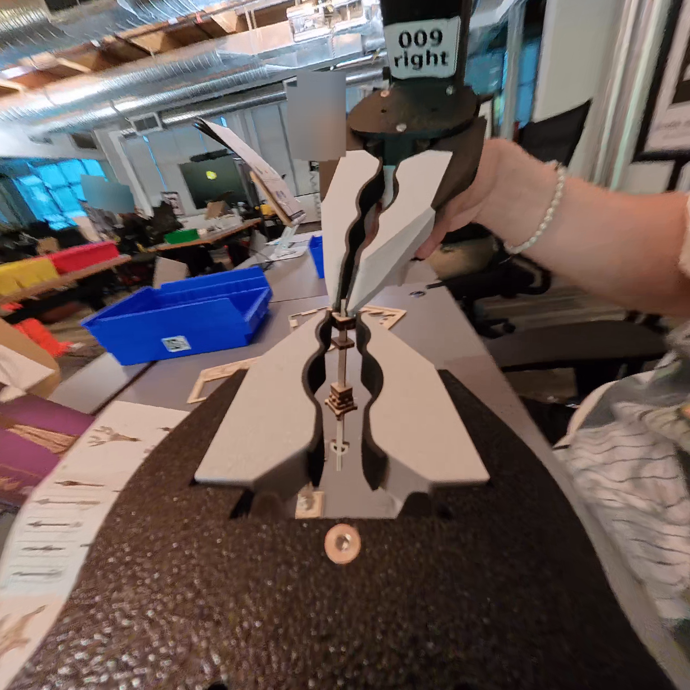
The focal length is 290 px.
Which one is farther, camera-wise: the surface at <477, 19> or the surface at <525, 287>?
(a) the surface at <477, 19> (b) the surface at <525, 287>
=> (a)
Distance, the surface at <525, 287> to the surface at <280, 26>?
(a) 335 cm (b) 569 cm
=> (b)
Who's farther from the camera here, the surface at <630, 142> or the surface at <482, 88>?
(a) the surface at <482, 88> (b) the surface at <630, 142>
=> (a)
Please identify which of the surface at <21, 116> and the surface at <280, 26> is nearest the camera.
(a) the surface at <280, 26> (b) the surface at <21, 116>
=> (a)
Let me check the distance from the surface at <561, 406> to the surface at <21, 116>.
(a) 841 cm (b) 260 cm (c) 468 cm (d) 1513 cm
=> (a)
